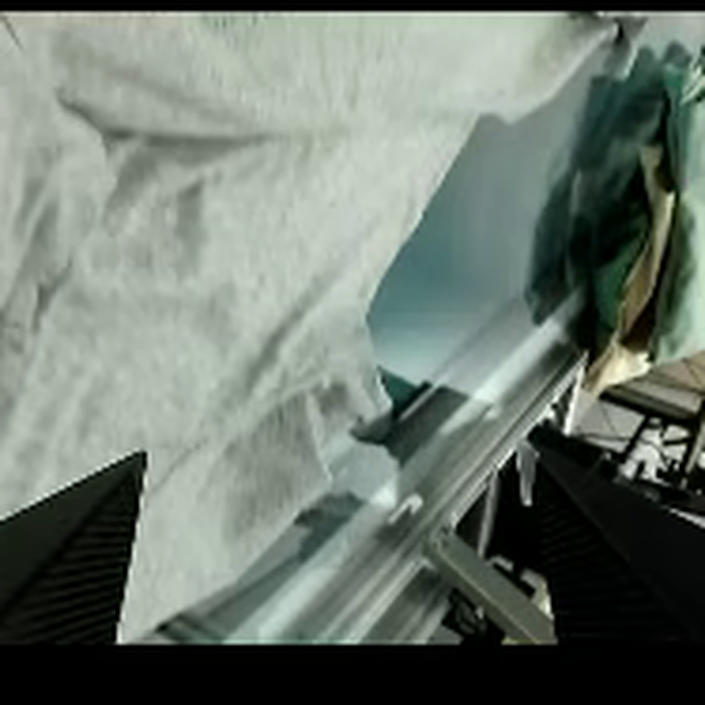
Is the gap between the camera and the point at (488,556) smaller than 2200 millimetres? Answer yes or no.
yes

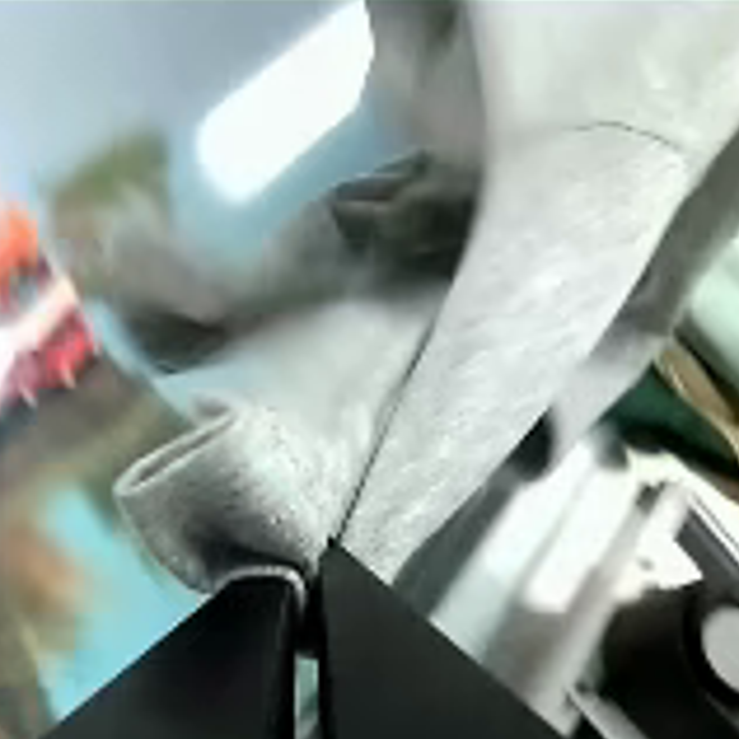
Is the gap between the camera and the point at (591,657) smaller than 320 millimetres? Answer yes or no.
no

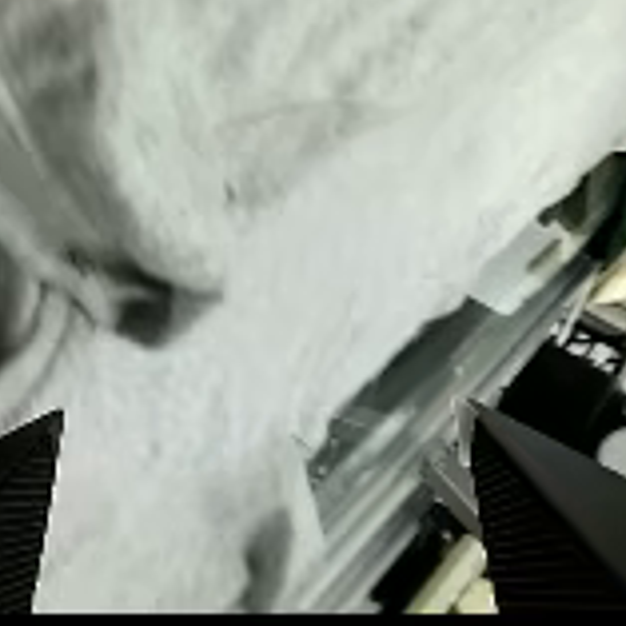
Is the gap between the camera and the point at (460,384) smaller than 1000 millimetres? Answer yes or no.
yes

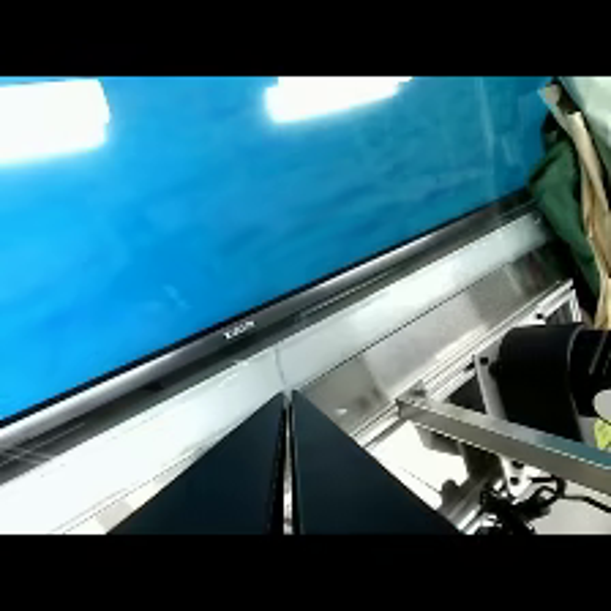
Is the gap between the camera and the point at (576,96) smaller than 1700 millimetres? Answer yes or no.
yes

